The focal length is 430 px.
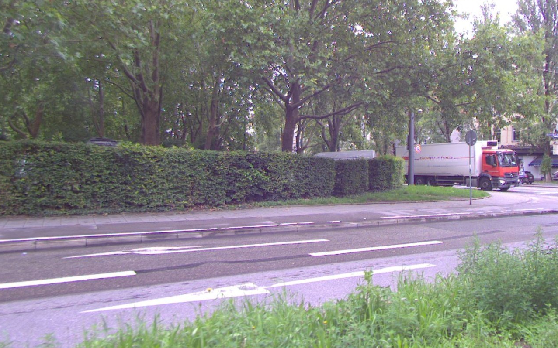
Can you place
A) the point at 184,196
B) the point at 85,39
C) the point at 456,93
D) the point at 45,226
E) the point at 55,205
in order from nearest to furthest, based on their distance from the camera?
1. the point at 45,226
2. the point at 85,39
3. the point at 55,205
4. the point at 184,196
5. the point at 456,93

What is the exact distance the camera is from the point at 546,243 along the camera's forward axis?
798cm

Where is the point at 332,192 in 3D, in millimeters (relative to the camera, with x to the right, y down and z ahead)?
(2365, 783, 18835)

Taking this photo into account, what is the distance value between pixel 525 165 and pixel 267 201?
196 ft

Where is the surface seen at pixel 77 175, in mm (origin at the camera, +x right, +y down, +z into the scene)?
(-5490, 16, 12330)

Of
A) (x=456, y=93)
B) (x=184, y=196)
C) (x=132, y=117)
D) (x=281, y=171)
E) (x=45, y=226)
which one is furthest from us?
(x=132, y=117)

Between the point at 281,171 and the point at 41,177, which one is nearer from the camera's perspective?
the point at 41,177

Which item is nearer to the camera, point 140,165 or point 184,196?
point 140,165

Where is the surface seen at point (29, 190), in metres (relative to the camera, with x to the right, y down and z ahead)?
(-6.21, 0.39, 11.37)

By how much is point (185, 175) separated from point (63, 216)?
11.3 ft

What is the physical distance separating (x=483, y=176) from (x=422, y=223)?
75.0 feet

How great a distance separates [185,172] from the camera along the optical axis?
1338 centimetres

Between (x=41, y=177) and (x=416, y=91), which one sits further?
(x=416, y=91)

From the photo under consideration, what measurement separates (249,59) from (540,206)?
1182 cm

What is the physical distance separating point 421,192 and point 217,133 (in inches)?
1471

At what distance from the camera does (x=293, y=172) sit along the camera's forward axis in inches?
644

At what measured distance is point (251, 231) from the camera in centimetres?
1020

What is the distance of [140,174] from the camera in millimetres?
12510

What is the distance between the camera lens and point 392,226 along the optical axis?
1063 centimetres

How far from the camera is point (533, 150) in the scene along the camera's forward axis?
199 ft

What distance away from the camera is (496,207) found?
48.3 feet

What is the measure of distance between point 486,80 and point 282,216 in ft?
36.0

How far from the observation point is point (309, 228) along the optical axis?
10.8 metres
